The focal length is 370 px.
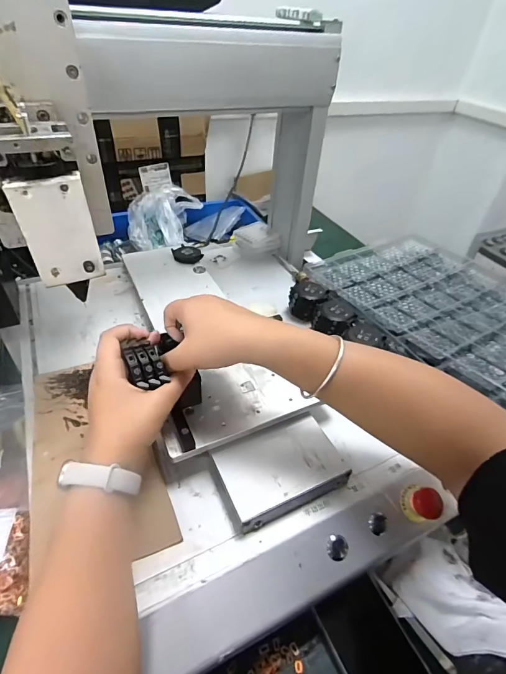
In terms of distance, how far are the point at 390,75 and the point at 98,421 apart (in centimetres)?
177.0

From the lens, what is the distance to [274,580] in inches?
12.75

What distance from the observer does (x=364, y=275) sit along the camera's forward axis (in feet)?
2.230

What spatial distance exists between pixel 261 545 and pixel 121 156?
0.883 meters

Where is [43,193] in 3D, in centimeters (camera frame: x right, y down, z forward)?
(-16.4, -11.3, 28.8)

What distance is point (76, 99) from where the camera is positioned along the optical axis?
13.08 inches

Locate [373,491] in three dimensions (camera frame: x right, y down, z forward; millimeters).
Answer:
(124, 160, 381)

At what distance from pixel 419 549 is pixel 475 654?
10.5 centimetres

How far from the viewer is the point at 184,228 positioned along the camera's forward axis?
3.308 ft

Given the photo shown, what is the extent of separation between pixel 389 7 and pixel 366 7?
9.0 centimetres

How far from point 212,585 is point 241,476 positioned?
0.090 m

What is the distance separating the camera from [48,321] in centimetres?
54.3

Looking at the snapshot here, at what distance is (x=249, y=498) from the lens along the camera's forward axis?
34.0cm

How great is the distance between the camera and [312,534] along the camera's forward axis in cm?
34.7

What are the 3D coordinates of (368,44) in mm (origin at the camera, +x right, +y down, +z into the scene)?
(463, -1177, 1482)

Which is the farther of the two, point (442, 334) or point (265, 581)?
point (442, 334)

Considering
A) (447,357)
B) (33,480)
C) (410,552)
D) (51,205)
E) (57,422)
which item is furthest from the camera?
(447,357)

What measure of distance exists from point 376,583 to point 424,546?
0.080 m

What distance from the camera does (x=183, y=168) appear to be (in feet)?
3.104

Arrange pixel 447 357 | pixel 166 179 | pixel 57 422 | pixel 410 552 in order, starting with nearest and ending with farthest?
pixel 57 422 < pixel 410 552 < pixel 447 357 < pixel 166 179

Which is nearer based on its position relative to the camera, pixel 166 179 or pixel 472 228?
pixel 166 179

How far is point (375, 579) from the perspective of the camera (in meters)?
0.438

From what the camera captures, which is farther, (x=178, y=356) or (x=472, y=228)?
(x=472, y=228)
